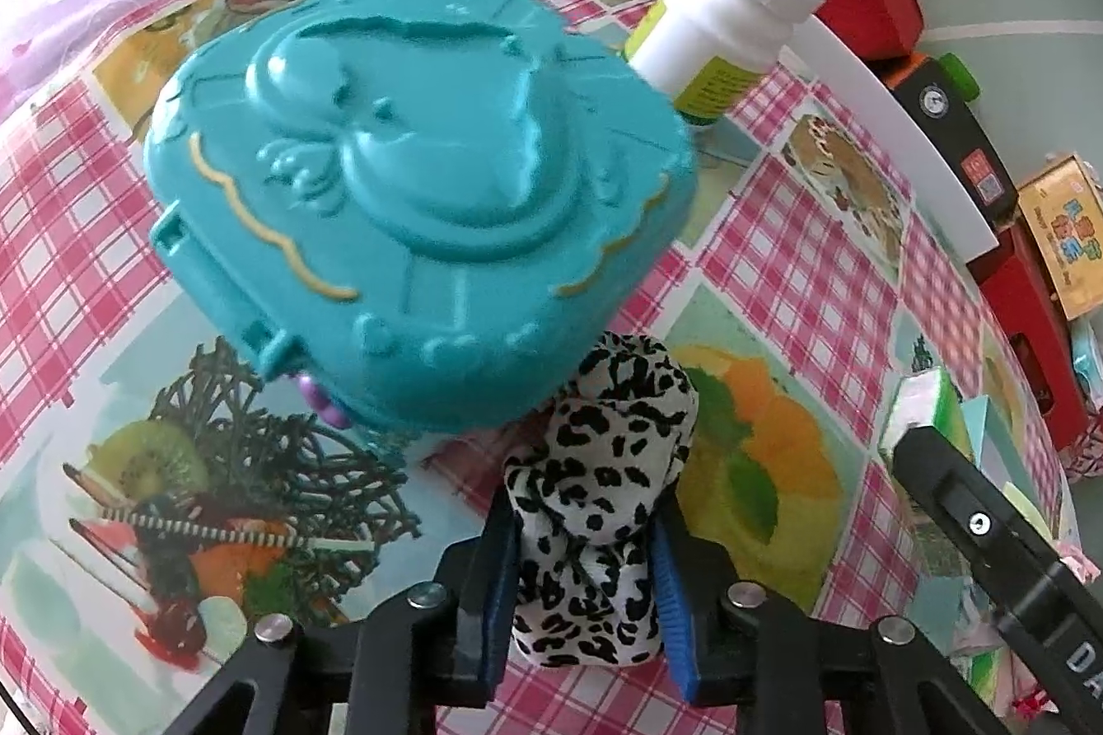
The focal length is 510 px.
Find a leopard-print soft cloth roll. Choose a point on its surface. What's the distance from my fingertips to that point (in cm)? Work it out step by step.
Where the fingertips would meet: at (578, 504), depth ≈ 13.1 cm
Leopard-print soft cloth roll: at (599, 465), depth ≈ 10.2 cm
Forward = object depth − fingertip depth = 10.2 − 13.1 = -2.9 cm
Right of the fingertips ≈ 0.4 cm
Down from the fingertips ≈ -1.6 cm
Total distance = √(forward² + right² + down²) = √((-2.9)² + 0.4² + (-1.6)²) = 3.3 cm
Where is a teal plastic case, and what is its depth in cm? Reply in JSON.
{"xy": [416, 176], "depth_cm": 5.6}
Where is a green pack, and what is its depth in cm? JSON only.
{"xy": [923, 406], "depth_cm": 13.6}
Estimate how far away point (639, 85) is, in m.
0.084
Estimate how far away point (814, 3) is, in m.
0.147
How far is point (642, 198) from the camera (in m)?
0.075
